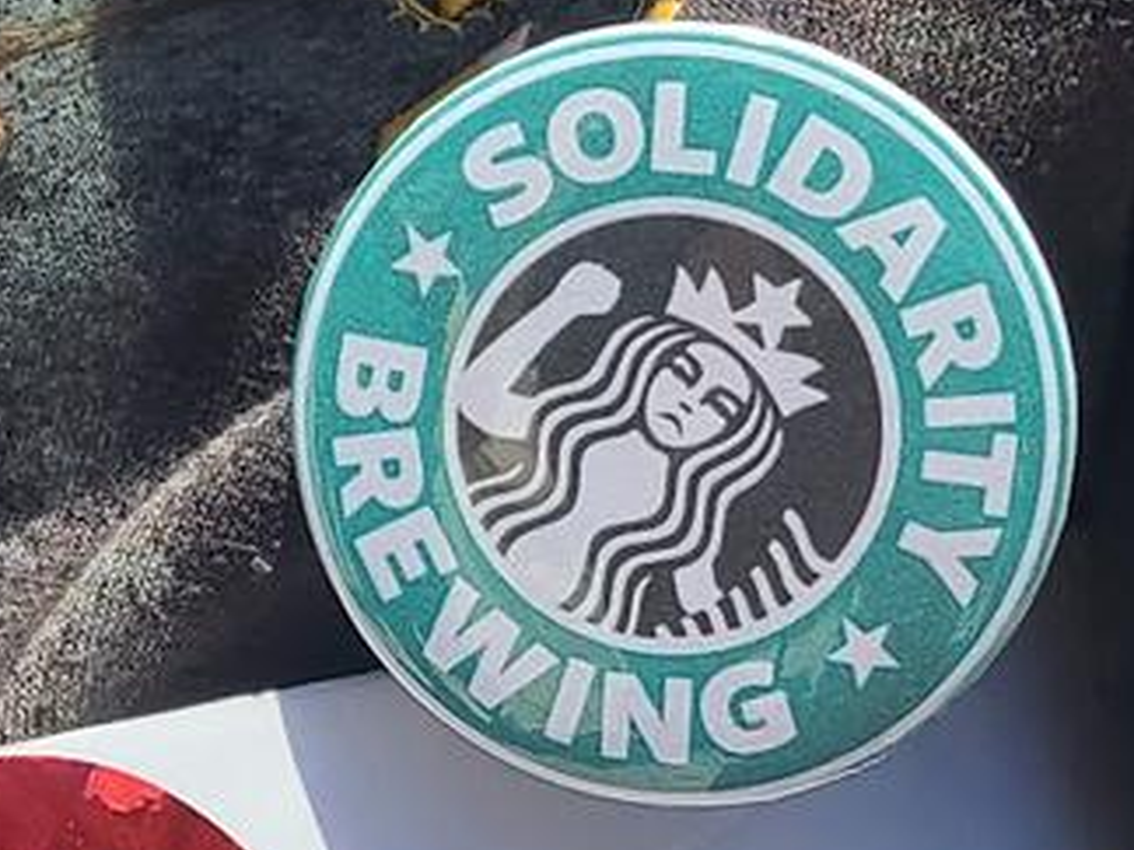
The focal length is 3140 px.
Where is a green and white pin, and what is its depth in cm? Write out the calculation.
Position in the image: (680, 411)
Edge pixels: (386, 152), (974, 676)
Span in the image = sqrt((974 - 386)^2 + (676 - 152)^2) = 788 px
True span: about 4.5 cm
Distance = focal length * true span / span in the image = 3140 * 4.5 / 788 = 17.9 cm
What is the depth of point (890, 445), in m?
0.178
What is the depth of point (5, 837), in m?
0.193
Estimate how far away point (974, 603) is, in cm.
18.0
